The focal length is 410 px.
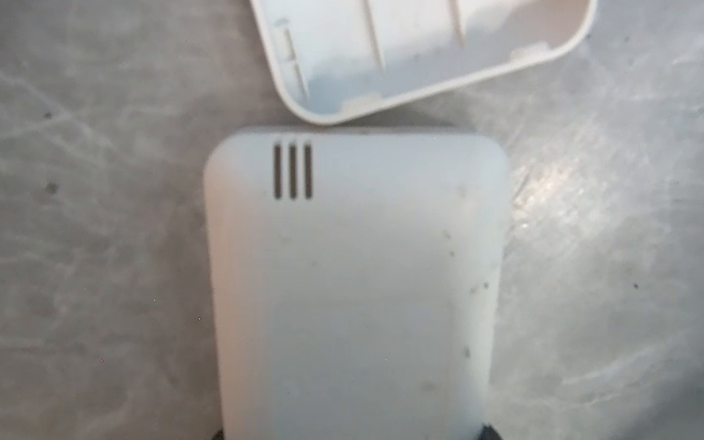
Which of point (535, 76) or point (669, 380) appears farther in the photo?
point (669, 380)

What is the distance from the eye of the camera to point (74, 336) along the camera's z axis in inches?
3.38

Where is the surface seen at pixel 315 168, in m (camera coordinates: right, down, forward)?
(-0.006, -0.008, 0.067)

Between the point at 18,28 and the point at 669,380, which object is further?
the point at 669,380

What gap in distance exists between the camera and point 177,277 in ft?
0.279

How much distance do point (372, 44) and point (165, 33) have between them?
0.037 metres

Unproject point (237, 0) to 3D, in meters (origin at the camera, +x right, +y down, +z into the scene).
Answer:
(-0.020, -0.036, 0.073)

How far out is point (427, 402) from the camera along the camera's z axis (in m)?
0.079

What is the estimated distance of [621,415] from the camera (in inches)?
4.35

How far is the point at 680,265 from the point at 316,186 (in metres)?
0.093

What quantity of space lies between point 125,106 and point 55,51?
0.044 ft

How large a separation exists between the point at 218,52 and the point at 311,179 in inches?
1.15

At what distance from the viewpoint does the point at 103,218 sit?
0.080m

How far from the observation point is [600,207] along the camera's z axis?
3.66 inches

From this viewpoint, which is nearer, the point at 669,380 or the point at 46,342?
the point at 46,342

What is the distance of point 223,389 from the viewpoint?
0.079 meters

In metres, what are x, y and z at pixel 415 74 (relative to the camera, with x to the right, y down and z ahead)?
(0.012, -0.026, 0.080)

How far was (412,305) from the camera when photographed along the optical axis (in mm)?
74

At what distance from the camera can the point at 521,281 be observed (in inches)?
3.77

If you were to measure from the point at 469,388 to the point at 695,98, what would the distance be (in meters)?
0.076
